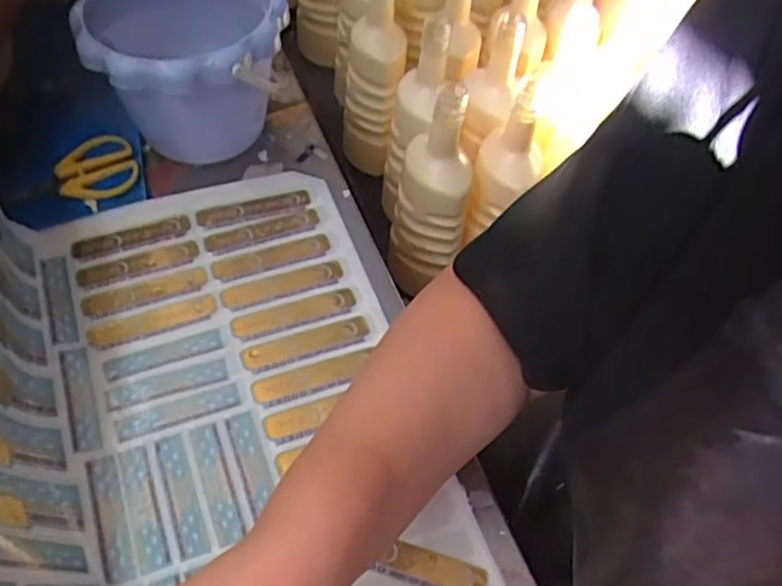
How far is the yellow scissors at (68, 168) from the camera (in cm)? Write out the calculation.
Edges: (16, 201), (117, 134)
True size across the view ≈ 9.9 cm
Size in pixels = sqrt((117 - 16)^2 + (201 - 134)^2) = 121 px
Focal length ≈ 670 px
Distance = focal length * true size / size in pixels = 670 * 9.9 / 121 = 54.8 cm
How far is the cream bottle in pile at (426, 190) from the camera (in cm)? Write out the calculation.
Edges: (451, 83), (414, 296)
True size across the view ≈ 23.6 cm
Size in pixels = sqrt((451 - 414)^2 + (296 - 83)^2) = 216 px
Distance = focal length * true size / size in pixels = 670 * 23.6 / 216 = 73.2 cm
